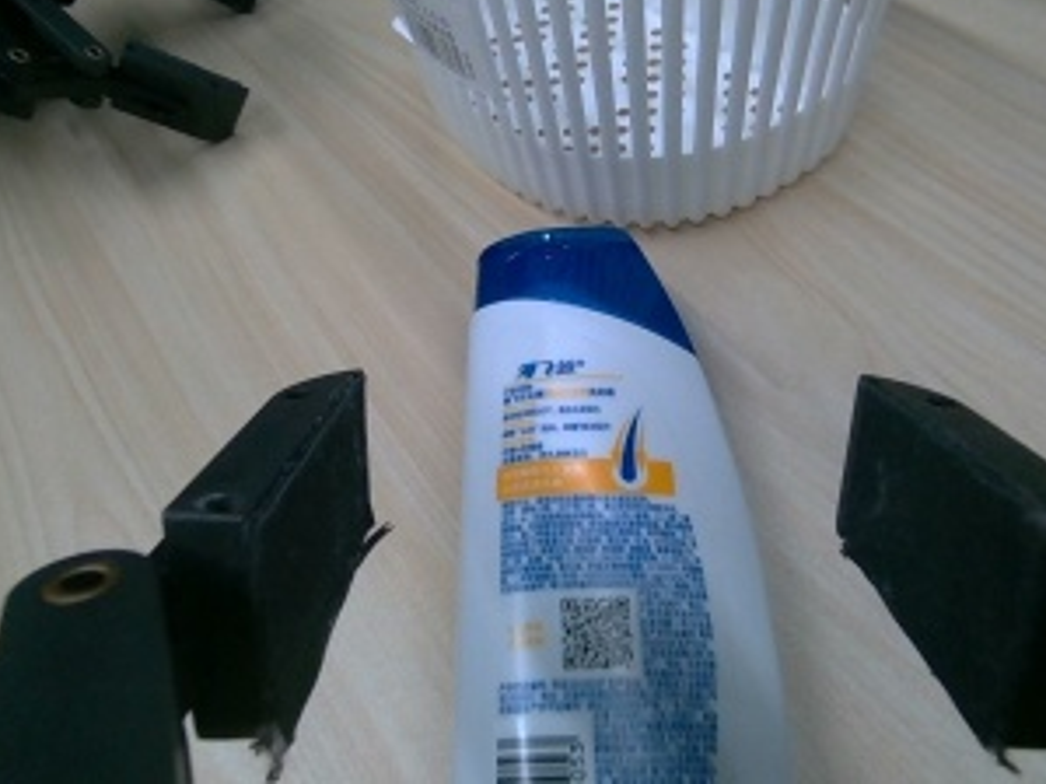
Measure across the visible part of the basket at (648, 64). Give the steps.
Actual size ≈ 12.0 cm
Opposite edges: (428, 85), (862, 85)
Size in the image = 862 − 428 = 434 px
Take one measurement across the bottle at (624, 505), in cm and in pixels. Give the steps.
Actual size ≈ 5.7 cm
Opposite edges: (463, 505), (746, 505)
Size in the image = 746 − 463 = 283 px
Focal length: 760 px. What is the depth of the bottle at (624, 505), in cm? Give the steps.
Depth = focal length × actual size / size in the image = 760 × 5.7 / 283 = 15.3 cm
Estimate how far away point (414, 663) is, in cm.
17.0
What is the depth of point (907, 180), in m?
0.222
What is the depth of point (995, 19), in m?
0.252
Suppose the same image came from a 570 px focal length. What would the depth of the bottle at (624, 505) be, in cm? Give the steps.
Depth = focal length × actual size / size in the image = 570 × 5.7 / 283 = 11.5 cm
